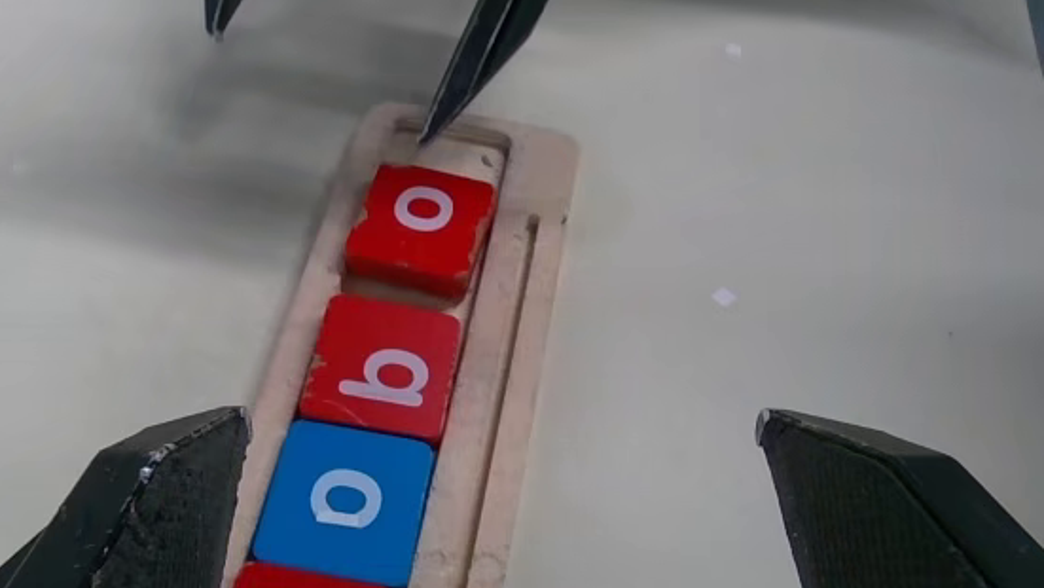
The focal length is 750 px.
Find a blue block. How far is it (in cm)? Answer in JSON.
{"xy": [343, 511], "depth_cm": 14.9}
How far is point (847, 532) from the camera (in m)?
0.08
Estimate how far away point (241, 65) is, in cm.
21.8
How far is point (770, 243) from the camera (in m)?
0.19
